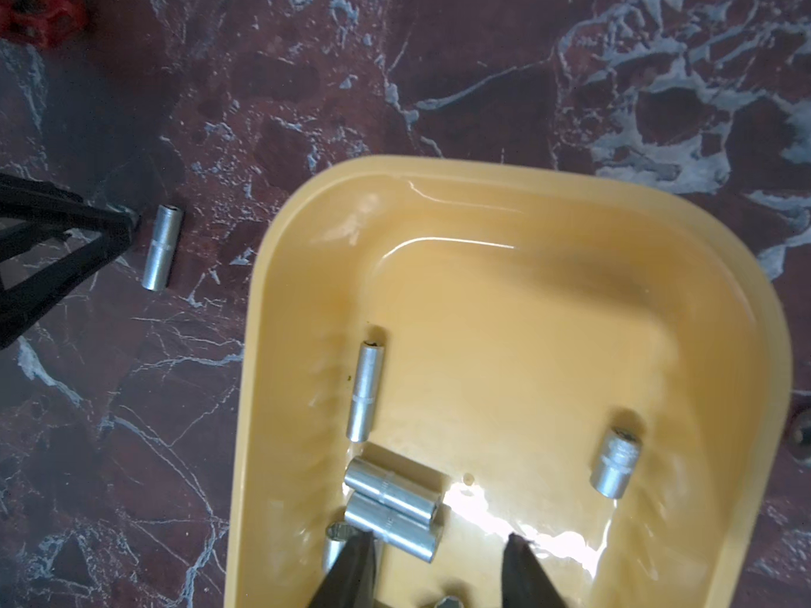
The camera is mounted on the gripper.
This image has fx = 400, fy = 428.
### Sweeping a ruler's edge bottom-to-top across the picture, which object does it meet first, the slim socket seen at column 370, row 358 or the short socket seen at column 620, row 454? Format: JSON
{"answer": "the short socket"}

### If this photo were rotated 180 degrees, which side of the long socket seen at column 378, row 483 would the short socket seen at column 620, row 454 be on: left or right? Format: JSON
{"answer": "left"}

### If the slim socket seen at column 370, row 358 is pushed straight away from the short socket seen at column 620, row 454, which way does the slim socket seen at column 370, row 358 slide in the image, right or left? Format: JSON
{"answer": "left"}

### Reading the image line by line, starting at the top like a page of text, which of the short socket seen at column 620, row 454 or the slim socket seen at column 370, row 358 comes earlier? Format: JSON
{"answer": "the slim socket"}

